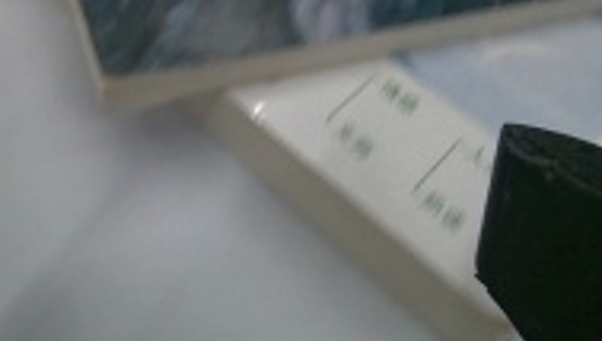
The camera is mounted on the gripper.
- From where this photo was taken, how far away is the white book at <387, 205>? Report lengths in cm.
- Close to 12.9 cm.
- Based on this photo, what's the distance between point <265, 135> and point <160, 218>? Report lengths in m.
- My estimate is 0.027 m.
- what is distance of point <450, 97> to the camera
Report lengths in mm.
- It's 145 mm away.
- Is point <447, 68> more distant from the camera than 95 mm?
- Yes
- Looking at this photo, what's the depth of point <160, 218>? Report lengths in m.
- Depth: 0.137 m.
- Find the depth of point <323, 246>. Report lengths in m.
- 0.143 m.
